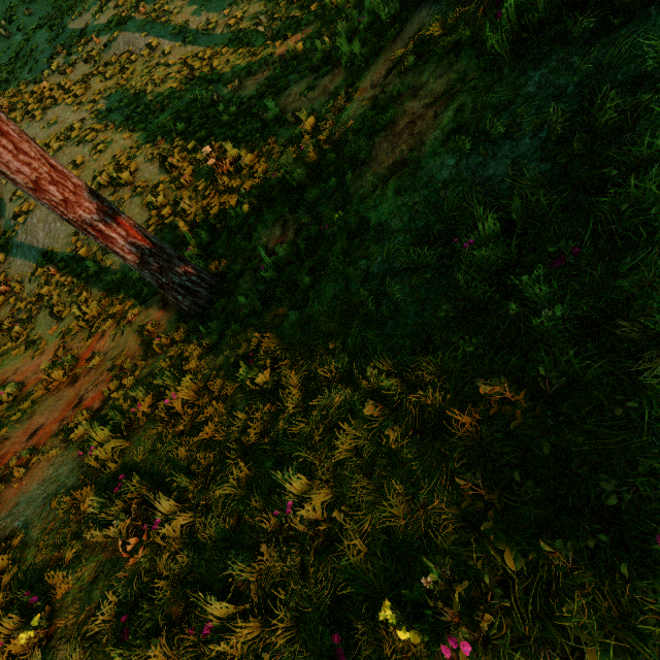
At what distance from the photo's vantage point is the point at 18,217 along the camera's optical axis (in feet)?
35.9

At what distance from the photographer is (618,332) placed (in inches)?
63.0

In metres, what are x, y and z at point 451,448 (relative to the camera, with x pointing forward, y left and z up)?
(2.02, -0.74, -0.72)

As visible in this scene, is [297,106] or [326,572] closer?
[326,572]

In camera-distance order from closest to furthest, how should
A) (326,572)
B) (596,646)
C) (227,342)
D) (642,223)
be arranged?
(596,646) → (642,223) → (326,572) → (227,342)

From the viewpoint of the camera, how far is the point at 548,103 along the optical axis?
2400mm

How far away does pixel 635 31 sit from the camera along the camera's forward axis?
2.09m

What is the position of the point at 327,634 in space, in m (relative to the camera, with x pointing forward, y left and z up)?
(1.97, 0.02, -1.82)

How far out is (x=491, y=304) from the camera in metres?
2.12

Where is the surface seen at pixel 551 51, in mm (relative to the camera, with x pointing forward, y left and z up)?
(2539, -1702, 2146)

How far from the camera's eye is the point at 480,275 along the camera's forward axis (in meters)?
2.24

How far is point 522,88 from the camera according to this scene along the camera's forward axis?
2.64m

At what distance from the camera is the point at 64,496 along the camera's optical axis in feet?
13.2

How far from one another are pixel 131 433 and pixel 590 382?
511cm

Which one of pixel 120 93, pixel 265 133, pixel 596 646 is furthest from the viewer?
pixel 120 93

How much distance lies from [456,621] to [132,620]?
268 centimetres

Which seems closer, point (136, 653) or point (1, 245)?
point (136, 653)

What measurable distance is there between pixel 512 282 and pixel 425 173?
168cm

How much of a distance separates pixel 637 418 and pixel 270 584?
2.44 metres

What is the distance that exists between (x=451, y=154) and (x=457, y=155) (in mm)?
86

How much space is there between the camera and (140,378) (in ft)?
18.1

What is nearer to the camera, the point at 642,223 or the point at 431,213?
the point at 642,223

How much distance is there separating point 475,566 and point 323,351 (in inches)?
76.9
